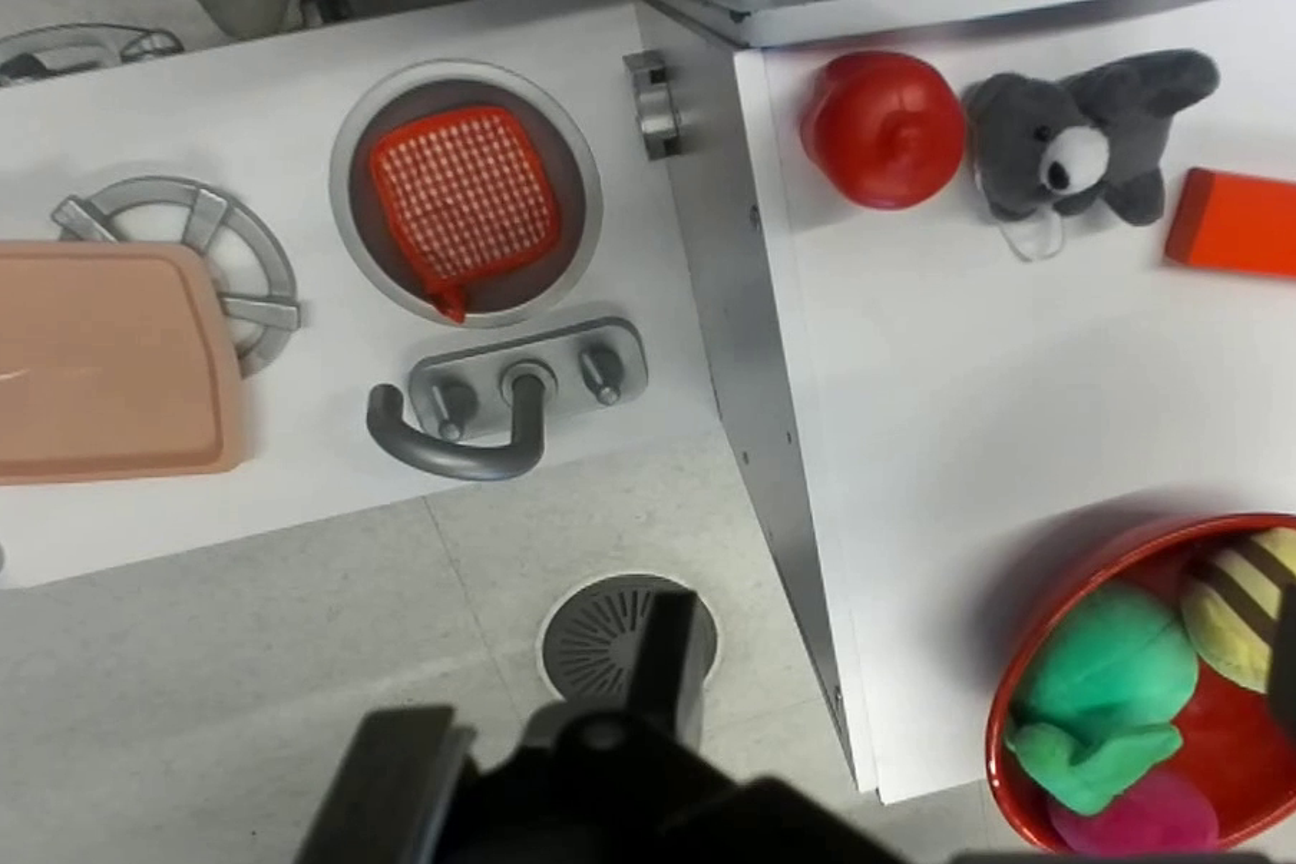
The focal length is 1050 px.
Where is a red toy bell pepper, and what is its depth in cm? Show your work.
Location: (886, 128)
Edges: (829, 65), (939, 189)
Size in the image = √((939 - 829)² + (189 - 65)²) = 166 px
True size ≈ 4.5 cm
Depth = focal length · true size / size in the image = 1050 · 4.5 / 166 = 28.5 cm
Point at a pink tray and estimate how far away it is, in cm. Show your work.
Location: (56, 357)
Edges: (63, 244), (63, 477)
Size in the image = 477 - 244 = 233 px
True size ≈ 14.6 cm
Depth = focal length · true size / size in the image = 1050 · 14.6 / 233 = 65.8 cm
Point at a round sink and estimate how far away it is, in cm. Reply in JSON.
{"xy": [592, 195], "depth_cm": 67.1}
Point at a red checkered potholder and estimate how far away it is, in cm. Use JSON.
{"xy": [466, 199], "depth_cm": 68.5}
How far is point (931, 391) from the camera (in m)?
0.36
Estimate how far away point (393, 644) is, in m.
1.29
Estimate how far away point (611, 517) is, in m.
1.28
